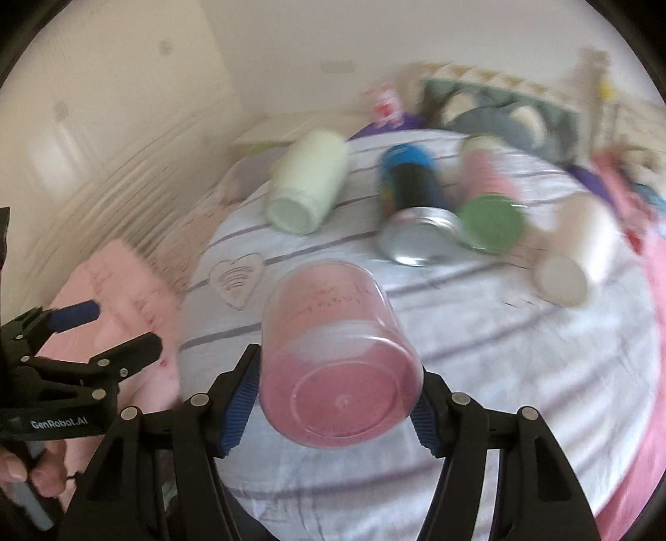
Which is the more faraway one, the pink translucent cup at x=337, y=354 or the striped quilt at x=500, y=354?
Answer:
striped quilt
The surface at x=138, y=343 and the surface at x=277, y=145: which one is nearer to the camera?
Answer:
surface at x=138, y=343
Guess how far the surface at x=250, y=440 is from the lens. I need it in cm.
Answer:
14.4
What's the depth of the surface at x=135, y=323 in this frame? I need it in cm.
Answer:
54.2
